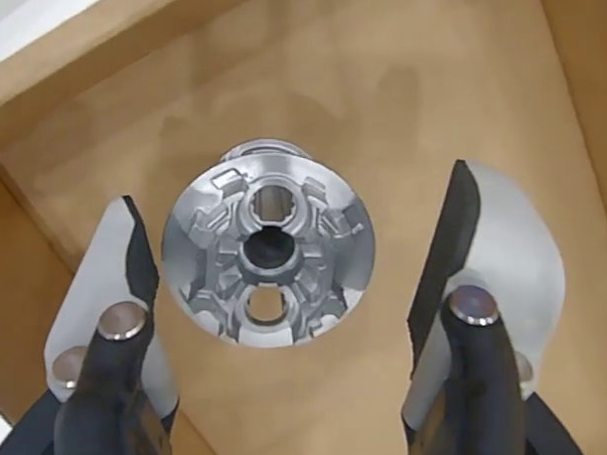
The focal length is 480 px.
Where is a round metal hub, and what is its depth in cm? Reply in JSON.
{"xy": [268, 248], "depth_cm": 11.8}
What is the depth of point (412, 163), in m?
0.18
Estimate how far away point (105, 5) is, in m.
0.10
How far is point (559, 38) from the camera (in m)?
0.16
